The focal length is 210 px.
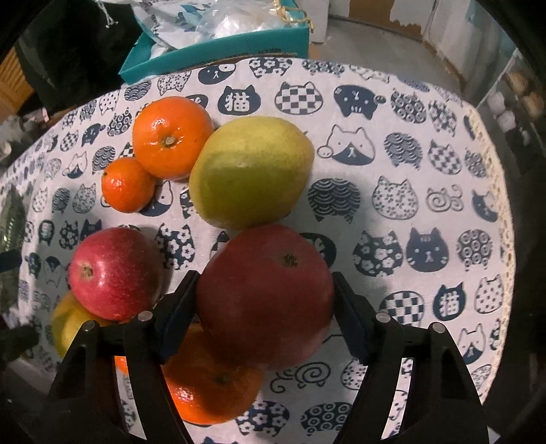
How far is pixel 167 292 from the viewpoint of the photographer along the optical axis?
147 millimetres

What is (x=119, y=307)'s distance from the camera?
0.103 m

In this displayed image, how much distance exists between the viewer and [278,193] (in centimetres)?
10.4

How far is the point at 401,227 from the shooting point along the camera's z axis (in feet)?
0.448

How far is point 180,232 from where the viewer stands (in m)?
0.157

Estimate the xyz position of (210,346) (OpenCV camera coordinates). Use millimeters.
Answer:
(-27, 63, 90)

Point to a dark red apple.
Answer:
(264,297)

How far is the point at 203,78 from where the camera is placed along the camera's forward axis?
17.0 cm

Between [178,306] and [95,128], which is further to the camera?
[95,128]

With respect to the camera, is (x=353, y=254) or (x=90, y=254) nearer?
(x=90, y=254)

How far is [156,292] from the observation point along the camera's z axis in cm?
12.8

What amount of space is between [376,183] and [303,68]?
12.4 centimetres

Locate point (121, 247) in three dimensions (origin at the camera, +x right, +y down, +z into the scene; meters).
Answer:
(-0.088, 0.017, 0.109)

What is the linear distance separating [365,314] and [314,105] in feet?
0.522

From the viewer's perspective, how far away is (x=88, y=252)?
0.332 feet

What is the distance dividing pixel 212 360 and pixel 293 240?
7.2cm

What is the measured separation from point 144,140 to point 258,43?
0.274 metres

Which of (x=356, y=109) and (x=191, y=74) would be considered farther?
(x=191, y=74)
